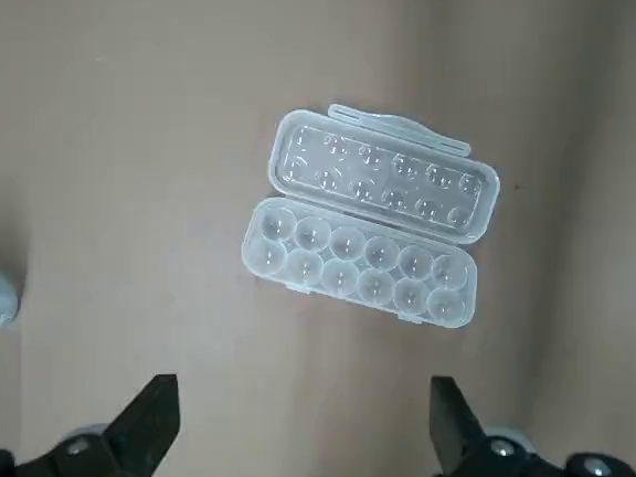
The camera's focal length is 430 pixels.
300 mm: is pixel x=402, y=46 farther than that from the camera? Yep.
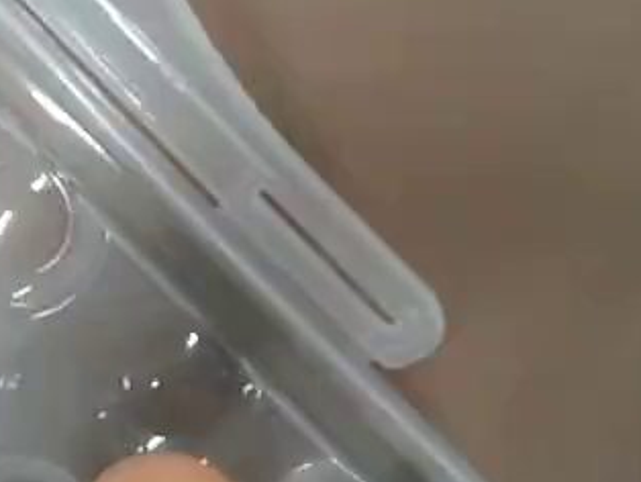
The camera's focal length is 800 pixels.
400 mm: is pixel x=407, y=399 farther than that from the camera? Nope.
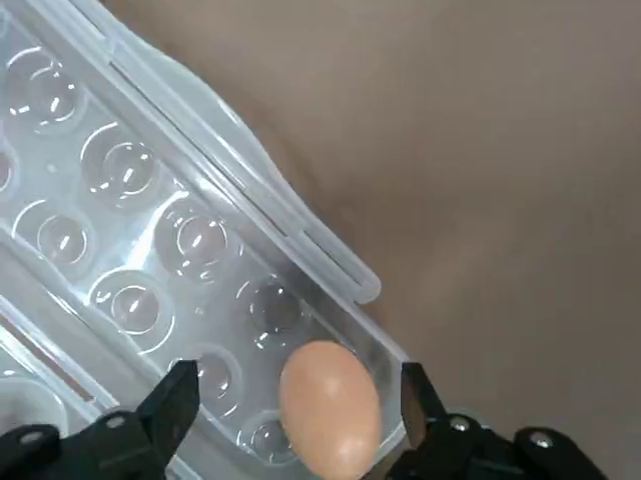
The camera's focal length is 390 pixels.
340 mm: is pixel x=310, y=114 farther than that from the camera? Nope.
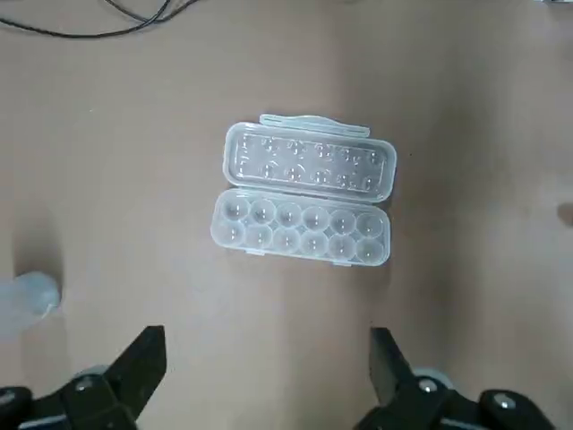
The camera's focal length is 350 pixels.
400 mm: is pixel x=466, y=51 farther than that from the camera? Yep.
